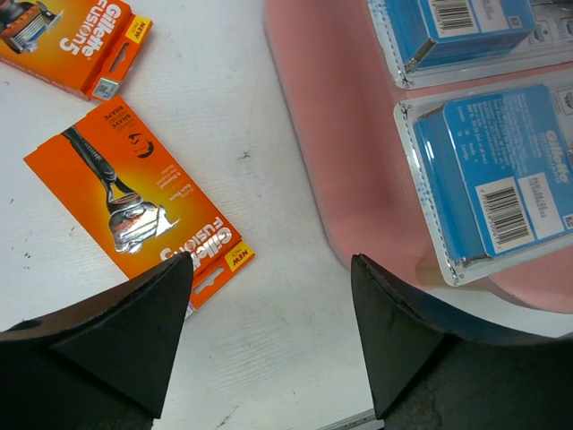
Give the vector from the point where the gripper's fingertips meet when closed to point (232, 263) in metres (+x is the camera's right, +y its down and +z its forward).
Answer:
(-0.044, 0.025, 0.182)

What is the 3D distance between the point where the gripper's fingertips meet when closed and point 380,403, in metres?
0.067

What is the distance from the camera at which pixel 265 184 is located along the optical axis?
368 millimetres

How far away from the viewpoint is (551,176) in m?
0.179

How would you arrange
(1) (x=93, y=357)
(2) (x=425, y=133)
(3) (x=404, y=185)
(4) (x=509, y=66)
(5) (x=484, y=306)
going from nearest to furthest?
(1) (x=93, y=357)
(2) (x=425, y=133)
(4) (x=509, y=66)
(3) (x=404, y=185)
(5) (x=484, y=306)

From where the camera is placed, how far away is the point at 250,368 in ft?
1.120

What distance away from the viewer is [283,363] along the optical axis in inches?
13.75

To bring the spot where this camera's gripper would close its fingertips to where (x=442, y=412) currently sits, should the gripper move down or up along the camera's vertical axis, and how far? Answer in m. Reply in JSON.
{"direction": "down", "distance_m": 0.021}

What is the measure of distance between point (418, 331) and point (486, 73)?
0.191 meters

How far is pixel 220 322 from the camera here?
34.0 cm

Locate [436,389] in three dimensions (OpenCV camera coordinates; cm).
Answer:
(3.0, 3.3, 6.8)

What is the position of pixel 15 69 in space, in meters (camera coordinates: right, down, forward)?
(-0.252, -0.140, 0.326)

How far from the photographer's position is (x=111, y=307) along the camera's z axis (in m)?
0.087

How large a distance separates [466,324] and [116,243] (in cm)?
29.9

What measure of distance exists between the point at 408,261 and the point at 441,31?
0.240 metres

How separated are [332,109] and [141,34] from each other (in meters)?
0.202

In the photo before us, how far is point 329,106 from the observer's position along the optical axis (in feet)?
1.207

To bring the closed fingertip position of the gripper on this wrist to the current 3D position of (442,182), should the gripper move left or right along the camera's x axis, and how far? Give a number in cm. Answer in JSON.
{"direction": "right", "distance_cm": 8.7}

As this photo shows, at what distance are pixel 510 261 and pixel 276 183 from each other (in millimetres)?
233

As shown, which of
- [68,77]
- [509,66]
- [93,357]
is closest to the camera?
[93,357]

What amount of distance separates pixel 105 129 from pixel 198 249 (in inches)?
5.42

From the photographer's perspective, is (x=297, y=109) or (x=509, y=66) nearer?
(x=509, y=66)

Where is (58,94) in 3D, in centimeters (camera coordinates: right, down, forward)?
(-21.5, -11.9, 33.2)

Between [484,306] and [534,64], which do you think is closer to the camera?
[534,64]

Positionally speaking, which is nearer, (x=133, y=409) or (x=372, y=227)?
(x=133, y=409)

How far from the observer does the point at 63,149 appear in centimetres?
30.7

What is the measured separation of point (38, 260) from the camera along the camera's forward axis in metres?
0.312
